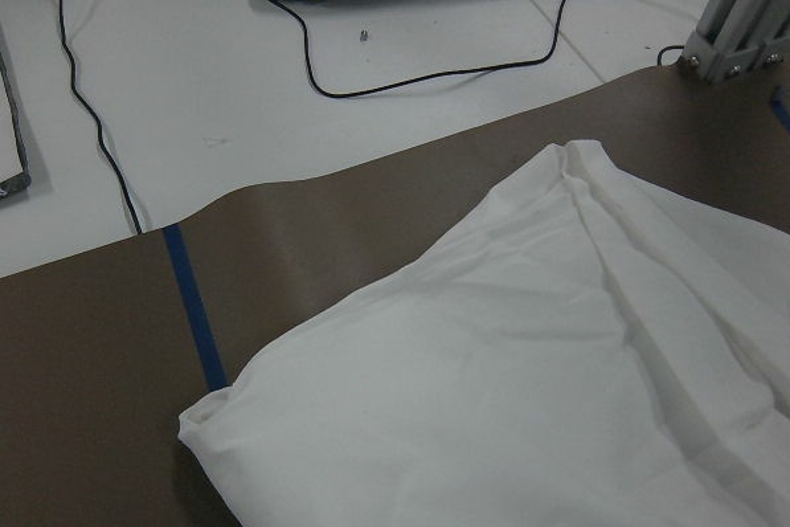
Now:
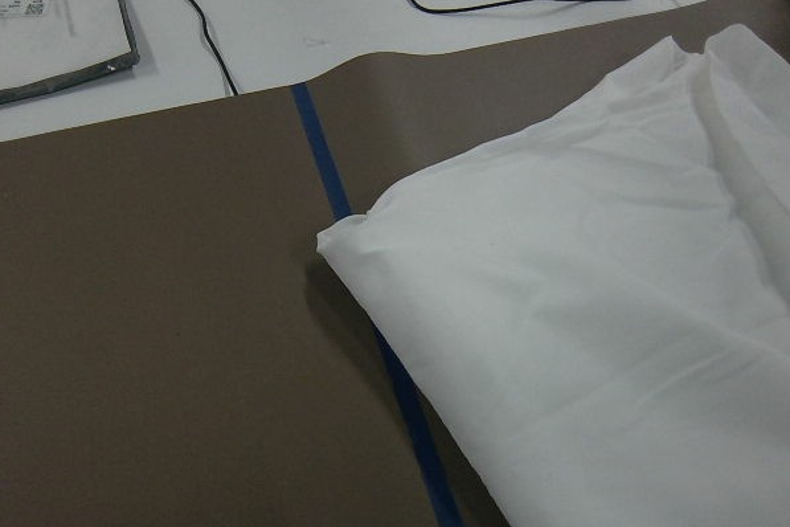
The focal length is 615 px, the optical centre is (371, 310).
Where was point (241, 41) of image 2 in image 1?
[139, 147]
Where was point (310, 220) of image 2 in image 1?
[181, 389]
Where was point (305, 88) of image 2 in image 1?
[177, 231]
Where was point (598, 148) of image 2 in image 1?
[482, 279]
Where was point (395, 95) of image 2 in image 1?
[270, 234]
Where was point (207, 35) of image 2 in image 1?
[101, 142]
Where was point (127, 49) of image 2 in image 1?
[19, 170]
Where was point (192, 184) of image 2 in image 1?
[54, 361]
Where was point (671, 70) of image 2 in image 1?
[557, 178]
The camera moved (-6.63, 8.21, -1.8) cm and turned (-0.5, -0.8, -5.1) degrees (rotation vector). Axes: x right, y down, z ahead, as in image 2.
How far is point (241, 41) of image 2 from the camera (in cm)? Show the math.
Same point in image 1: (139, 147)
Lens distortion: small
With the camera's turn undone = (139, 147) rotated by (0.5, 0.8, 5.1) degrees = (164, 123)
Parallax in y = 123 − 41 = 82 px
Pixels from centre = 123 − 310 = -187 px
Depth = (focal length × move down − pixels from centre × move ahead) / parallax = (615 × 8.21 − (-187) × (-1.8)) / 82 = (5049.15 − 336.6) / 82 = 4712.55 / 82 = 57.5 cm
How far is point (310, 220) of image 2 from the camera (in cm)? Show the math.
Same point in image 1: (181, 389)
Lens distortion: small
With the camera's turn undone = (181, 389) rotated by (0.5, 0.8, 5.1) degrees = (185, 367)
Parallax in y = 367 − 220 = 147 px
Pixels from centre = 367 − 310 = 57 px
Depth = (focal length × move down − pixels from centre × move ahead) / parallax = (615 × 8.21 − 57 × (-1.8)) / 147 = (5049.15 − (-102.6)) / 147 = 5151.75 / 147 = 35.0 cm
